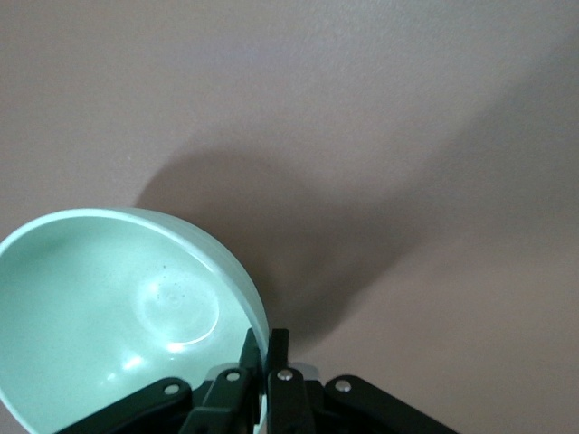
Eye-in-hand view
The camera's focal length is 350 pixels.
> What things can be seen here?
A bowl, a black gripper and a plain surface.
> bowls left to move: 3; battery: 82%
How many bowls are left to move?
3 bowls
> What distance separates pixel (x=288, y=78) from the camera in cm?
17.2 cm
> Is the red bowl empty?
The bowl looks empty, but it is pale mint green, not red.
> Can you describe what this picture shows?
A black robot gripper holds the rim of a shiny, pale mint-green bowl above a plain greyish surface with a soft shadow on it.
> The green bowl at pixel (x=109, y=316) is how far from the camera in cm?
19.3 cm
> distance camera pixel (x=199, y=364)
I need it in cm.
19.9 cm
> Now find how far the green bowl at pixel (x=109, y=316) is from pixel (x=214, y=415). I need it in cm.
13.1 cm
